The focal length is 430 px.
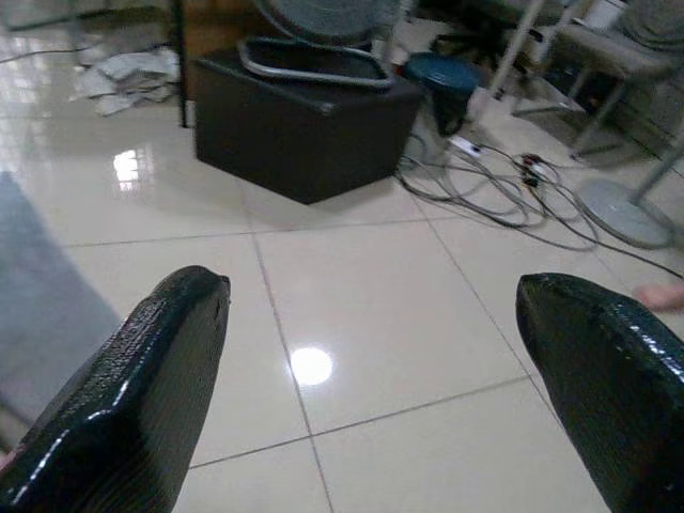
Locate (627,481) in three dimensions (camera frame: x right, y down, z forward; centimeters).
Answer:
(4.4, 3.6, 6.7)

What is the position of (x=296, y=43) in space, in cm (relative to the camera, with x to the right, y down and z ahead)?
(-12.1, -56.1, 116.2)

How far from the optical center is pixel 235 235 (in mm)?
1063

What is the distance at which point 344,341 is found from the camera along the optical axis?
93.2 cm

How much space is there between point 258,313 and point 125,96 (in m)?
0.89

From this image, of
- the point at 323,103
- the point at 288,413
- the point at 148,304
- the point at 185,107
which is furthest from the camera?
the point at 185,107

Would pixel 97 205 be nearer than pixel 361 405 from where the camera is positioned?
No

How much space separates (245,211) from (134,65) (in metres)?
0.63

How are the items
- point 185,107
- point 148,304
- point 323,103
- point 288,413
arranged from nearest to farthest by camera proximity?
point 148,304
point 288,413
point 323,103
point 185,107

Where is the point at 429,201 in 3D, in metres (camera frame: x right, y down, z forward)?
(0.266, -0.154, 1.318)

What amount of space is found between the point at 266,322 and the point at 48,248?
0.43 meters

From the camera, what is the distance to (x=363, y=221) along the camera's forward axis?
1194 millimetres

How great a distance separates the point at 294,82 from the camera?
3.376ft

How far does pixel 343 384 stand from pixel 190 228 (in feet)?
1.71

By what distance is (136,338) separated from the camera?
6.6cm

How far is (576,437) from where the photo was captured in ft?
0.27

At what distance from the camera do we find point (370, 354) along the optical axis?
92.4 cm

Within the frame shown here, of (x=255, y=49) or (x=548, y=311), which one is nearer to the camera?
(x=548, y=311)

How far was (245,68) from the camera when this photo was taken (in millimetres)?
1032

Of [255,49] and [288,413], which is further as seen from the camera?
[255,49]

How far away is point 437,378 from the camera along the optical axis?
3.010ft

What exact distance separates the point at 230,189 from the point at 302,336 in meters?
0.48

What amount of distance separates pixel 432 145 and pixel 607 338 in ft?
4.60
